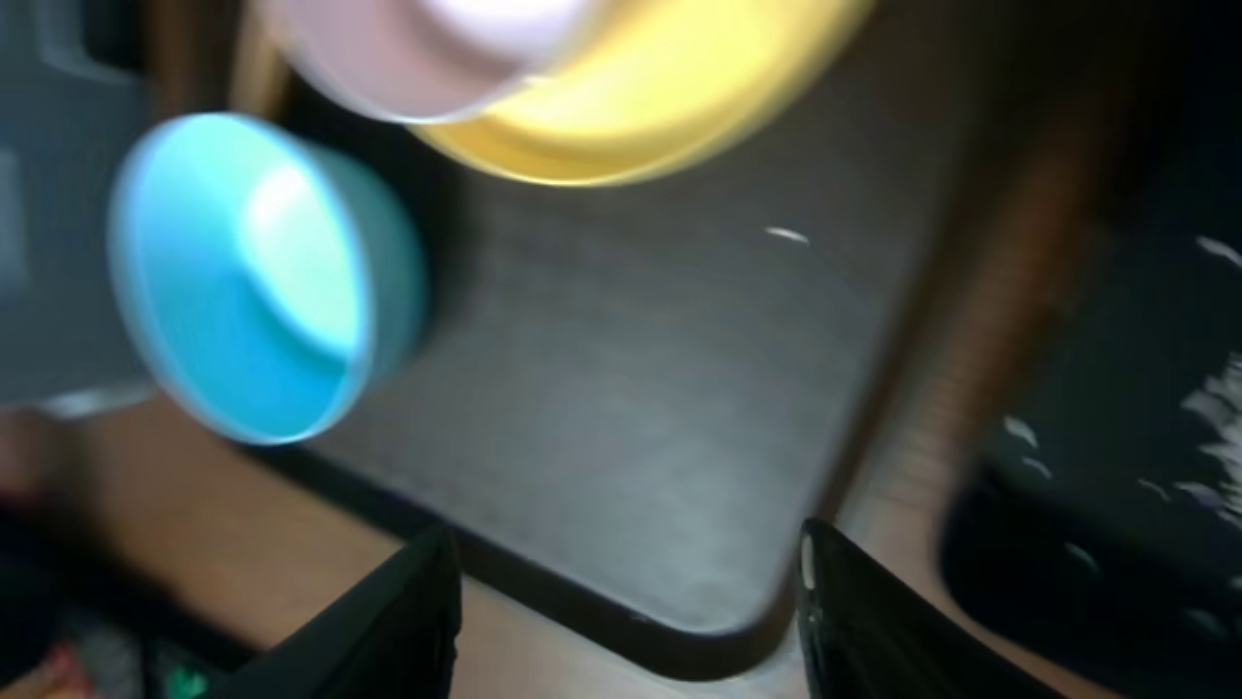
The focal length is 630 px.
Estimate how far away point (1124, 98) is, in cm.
16.2
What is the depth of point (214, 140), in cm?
23.3
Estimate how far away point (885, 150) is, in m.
0.184
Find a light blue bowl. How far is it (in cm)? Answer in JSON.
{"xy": [268, 274], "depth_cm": 28.0}
